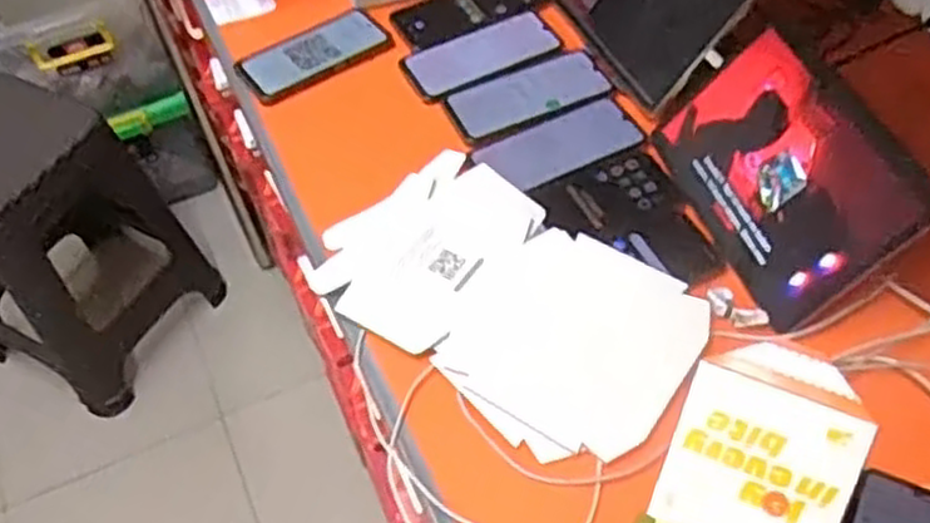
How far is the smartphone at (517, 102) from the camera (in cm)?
93.6
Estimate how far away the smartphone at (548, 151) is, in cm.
88.4
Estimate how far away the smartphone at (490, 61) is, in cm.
99.0
